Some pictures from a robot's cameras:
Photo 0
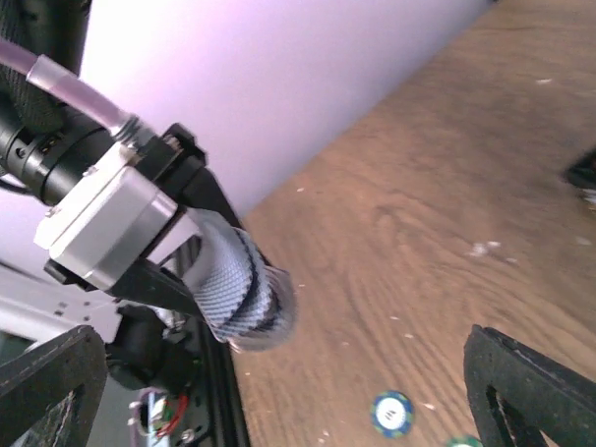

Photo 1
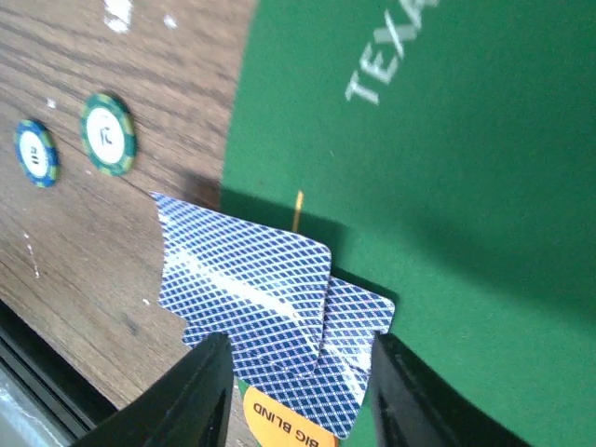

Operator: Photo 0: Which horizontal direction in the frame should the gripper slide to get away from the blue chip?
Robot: Left.
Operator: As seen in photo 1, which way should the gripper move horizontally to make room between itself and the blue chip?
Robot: Right.
